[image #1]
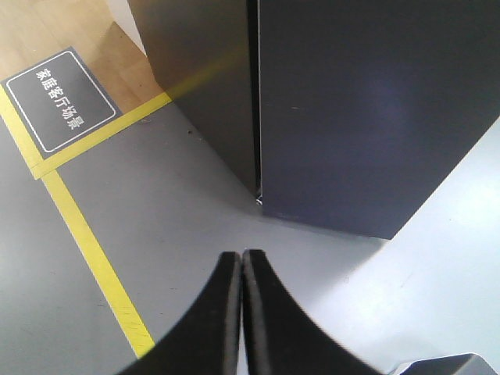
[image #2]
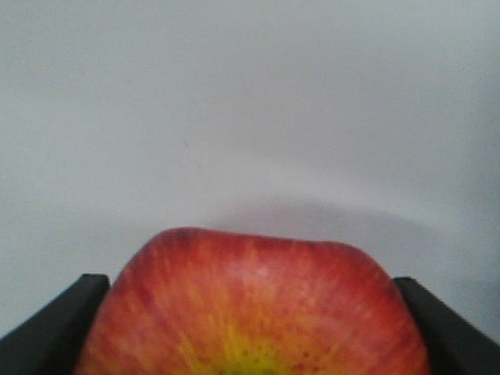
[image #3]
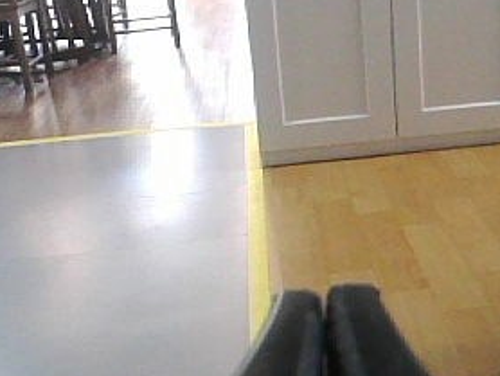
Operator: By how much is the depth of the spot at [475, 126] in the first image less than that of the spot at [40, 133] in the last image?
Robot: 3.019 metres
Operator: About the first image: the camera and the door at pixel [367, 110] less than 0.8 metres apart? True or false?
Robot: true
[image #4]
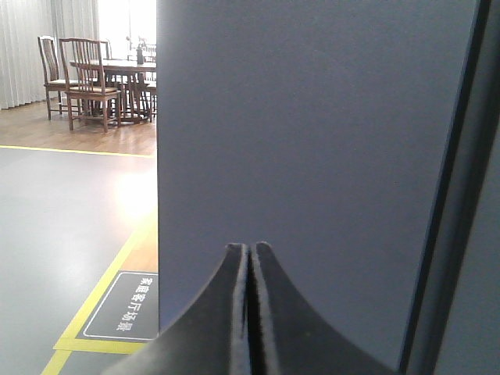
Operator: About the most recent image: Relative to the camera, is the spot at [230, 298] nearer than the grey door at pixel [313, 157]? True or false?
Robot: true
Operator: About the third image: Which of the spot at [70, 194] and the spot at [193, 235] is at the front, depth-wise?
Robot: the spot at [193, 235]
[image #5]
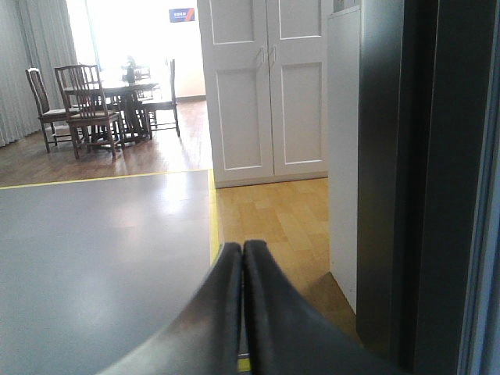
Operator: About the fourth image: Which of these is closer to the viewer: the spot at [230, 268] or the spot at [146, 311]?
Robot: the spot at [230, 268]
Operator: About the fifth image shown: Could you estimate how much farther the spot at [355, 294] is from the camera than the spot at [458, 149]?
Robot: 1.148 metres
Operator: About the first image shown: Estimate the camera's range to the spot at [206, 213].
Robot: 1.191 metres
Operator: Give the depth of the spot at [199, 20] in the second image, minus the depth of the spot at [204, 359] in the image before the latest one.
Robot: 0.073 metres
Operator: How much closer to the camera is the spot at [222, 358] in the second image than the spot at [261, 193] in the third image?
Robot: 2.568 metres
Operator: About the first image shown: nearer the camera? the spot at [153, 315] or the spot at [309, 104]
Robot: the spot at [309, 104]
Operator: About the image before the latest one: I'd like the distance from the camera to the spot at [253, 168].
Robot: 0.521 metres
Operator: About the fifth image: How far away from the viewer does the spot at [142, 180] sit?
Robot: 3.277 metres
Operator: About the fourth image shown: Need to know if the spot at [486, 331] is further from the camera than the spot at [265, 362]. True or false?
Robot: true
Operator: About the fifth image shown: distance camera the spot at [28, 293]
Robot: 1.853 metres
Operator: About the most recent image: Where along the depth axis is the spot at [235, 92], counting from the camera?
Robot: 2.652 metres
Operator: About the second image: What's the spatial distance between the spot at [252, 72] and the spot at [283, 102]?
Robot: 0.012 metres
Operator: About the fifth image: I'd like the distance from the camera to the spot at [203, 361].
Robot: 0.065 metres
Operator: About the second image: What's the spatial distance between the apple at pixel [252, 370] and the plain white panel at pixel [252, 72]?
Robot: 0.078 metres
